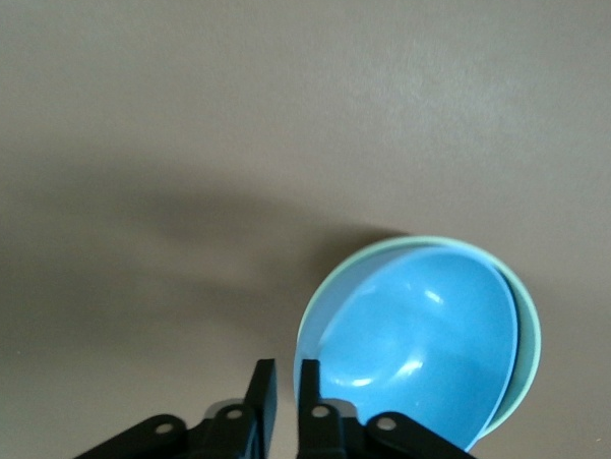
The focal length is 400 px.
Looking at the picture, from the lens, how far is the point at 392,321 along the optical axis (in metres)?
0.217

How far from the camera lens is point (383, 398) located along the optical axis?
0.717ft

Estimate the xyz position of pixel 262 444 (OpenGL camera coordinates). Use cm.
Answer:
(-1.4, -7.2, -13.1)

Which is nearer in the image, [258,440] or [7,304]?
[258,440]

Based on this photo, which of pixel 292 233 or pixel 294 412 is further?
pixel 294 412

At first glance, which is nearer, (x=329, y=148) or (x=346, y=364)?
(x=346, y=364)

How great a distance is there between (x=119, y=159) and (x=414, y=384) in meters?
0.222

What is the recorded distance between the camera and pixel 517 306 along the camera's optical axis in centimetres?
24.0

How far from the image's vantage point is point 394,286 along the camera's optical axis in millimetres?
213

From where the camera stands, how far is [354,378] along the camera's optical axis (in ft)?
0.714

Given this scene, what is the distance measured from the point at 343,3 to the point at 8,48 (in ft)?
0.646

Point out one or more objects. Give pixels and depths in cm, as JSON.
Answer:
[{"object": "blue bowl", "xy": [423, 340], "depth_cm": 21.9}, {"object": "green bowl", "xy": [530, 330], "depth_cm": 24.8}]

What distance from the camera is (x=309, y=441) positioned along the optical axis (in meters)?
0.101

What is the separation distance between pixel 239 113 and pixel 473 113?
0.472 ft

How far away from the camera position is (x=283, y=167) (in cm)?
24.9

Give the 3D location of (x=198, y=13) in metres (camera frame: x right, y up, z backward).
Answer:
(-0.062, 0.125, -0.229)

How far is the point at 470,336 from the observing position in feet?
0.698

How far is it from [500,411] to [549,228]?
0.402 feet
